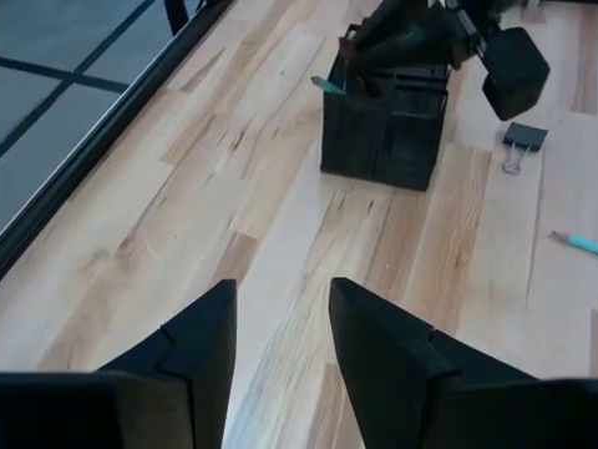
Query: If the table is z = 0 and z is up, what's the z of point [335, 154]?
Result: Approximately 28 mm.
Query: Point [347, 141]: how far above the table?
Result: Approximately 47 mm.
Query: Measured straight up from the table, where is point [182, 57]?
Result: Approximately 0 mm.
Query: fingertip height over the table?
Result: Approximately 219 mm.
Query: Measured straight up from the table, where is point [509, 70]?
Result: Approximately 155 mm.
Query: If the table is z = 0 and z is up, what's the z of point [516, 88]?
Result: Approximately 146 mm.
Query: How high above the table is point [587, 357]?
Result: Approximately 0 mm.
